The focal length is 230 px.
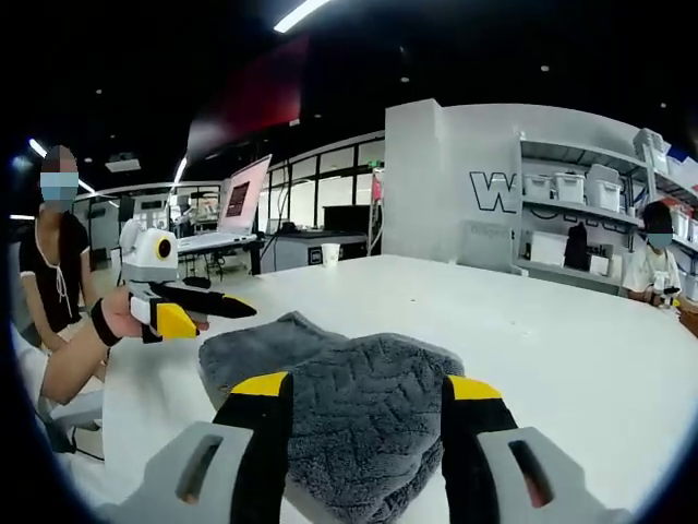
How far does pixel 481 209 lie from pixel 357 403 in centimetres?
268.8

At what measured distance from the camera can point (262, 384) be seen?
8.3 centimetres

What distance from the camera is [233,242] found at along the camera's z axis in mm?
539

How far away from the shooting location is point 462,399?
7.8 cm

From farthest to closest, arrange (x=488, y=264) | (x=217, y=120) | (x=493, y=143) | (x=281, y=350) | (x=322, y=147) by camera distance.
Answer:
(x=322, y=147)
(x=493, y=143)
(x=488, y=264)
(x=217, y=120)
(x=281, y=350)

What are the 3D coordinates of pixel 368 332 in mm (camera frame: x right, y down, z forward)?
(10, 94, 359)

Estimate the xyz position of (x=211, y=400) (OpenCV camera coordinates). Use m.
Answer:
(-0.156, 0.131, 0.174)

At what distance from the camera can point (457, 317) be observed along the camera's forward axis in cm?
42.4

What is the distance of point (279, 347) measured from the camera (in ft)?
0.730

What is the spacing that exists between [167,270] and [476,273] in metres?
0.960

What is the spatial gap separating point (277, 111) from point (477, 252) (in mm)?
1815

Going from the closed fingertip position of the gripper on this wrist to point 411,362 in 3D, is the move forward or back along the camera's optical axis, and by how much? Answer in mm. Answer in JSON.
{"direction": "forward", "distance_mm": 40}

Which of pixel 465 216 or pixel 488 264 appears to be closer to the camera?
pixel 488 264

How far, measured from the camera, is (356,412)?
126 millimetres

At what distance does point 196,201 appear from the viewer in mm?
4570

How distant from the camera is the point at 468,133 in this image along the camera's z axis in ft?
7.114

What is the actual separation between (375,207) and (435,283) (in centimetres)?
219.4

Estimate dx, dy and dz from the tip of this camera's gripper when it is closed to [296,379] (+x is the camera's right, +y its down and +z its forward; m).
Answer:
(-0.060, 0.024, 0.027)

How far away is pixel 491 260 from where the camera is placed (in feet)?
5.611

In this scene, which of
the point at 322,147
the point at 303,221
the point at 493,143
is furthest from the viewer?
the point at 303,221

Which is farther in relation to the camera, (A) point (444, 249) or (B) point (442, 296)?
(A) point (444, 249)

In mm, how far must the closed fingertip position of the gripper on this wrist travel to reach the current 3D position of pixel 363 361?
52

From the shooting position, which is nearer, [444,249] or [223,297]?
[223,297]

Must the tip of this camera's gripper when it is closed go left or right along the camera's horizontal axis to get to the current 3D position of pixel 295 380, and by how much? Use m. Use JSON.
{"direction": "left", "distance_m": 0.061}

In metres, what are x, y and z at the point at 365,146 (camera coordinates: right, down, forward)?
(0.066, -2.206, 3.588)

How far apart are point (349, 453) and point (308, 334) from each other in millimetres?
168

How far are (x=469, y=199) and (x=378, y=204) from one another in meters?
1.088
